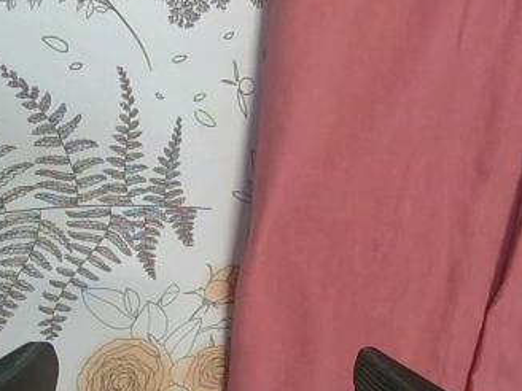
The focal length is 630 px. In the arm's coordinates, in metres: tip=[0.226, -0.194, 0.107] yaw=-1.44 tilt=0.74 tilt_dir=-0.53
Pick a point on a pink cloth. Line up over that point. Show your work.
Pink cloth: at (470, 50)
Spot straight below the gripper: (78, 264)
Offset right in the picture ≈ 0.180 m
Offset up in the picture ≈ 0.078 m
Picture right, in the arm's axes = (cos(yaw), sin(yaw)) = (cos(-1.44), sin(-1.44)) = (0.130, -0.991)
Picture up, in the arm's axes = (-sin(yaw), cos(yaw)) = (0.991, 0.130)
Move = offset right × picture right + offset up × picture up = 0.180 × (0.130, -0.991) + 0.078 × (0.991, 0.130) = (0.101, -0.168) m
New position = tip + move = (0.226, -0.194) + (0.101, -0.168) = (0.327, -0.362) m
Distance to move = √(0.101² + (-0.168)²) = 0.196 m
Already lined up (within 0.02 m)? 0.196 ≥ 0.02, so no
